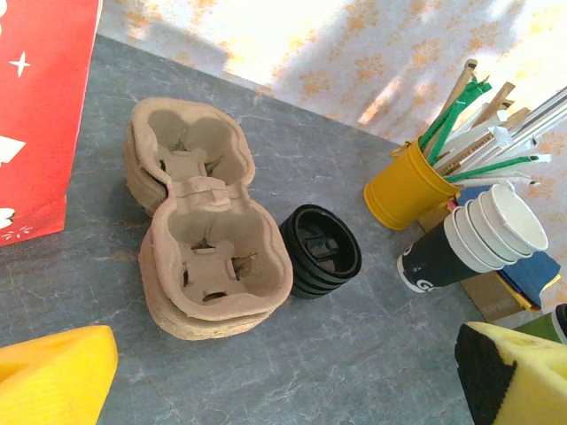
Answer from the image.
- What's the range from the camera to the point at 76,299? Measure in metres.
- The depth is 0.27 metres.
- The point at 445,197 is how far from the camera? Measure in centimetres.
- Roughly 47 centimetres from the viewpoint.
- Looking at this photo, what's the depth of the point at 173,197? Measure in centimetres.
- It's 27 centimetres away.
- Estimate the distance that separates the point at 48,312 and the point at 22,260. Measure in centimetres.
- Approximately 5 centimetres.
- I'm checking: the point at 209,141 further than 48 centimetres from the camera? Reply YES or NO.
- NO
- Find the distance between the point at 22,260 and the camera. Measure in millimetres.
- The depth is 266 millimetres.
